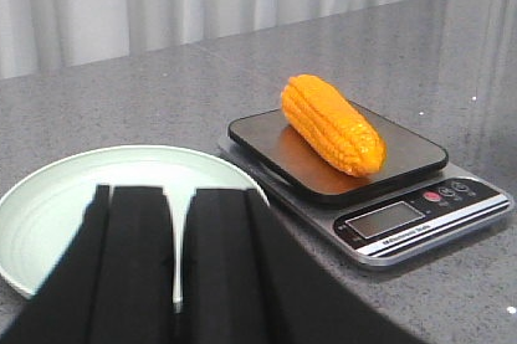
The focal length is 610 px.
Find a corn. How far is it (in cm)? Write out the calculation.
Location: (317, 109)
Edge pixels: (311, 146), (352, 106)
Size in the image = √((352 - 311)² + (146 - 106)²) = 57 px
Actual size ≈ 4.4 cm
Distance from the camera = focal length × actual size / size in the image = 610 × 4.4 / 57 = 47.1 cm
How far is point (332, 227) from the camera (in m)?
0.42
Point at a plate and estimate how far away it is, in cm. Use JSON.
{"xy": [35, 221], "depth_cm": 45.7}
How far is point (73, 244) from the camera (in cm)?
9.3
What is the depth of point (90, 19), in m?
0.81
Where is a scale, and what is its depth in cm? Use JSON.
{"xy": [385, 216], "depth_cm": 42.8}
